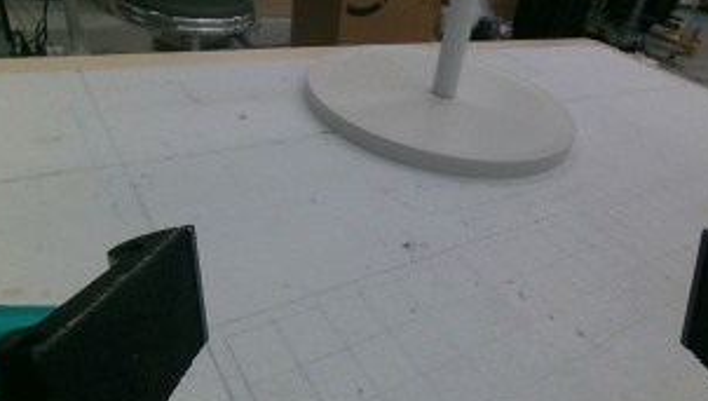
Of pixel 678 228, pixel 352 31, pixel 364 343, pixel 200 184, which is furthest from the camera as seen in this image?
pixel 352 31

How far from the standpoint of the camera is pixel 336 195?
0.28m

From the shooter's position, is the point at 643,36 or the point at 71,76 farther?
the point at 643,36

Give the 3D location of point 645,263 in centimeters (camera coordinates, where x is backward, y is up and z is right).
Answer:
(-26.7, -3.5, 16.1)

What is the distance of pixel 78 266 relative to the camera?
0.707ft

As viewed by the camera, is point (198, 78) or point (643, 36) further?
point (643, 36)

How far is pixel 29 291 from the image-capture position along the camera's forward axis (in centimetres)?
20.2

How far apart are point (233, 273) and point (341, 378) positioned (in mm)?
70

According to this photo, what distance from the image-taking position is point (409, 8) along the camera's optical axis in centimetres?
190.5

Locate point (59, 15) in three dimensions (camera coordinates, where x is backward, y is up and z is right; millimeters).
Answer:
(-1937, 664, -1051)

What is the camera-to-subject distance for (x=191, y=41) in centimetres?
122.7

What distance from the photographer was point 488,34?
2199mm

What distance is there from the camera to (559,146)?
0.34 metres

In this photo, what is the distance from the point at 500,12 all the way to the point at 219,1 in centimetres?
168.4

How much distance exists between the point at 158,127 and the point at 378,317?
0.19 metres

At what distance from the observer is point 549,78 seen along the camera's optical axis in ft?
1.69

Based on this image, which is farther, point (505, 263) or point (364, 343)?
point (505, 263)

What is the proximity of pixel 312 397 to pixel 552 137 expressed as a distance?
266 mm

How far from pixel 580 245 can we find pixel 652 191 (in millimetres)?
109

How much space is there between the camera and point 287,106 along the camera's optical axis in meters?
0.37

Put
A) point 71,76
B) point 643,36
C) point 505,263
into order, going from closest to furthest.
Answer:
point 505,263 < point 71,76 < point 643,36

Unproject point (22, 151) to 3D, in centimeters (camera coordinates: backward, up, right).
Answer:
(-28.0, 2.5, -17.2)

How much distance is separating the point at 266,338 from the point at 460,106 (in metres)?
0.25
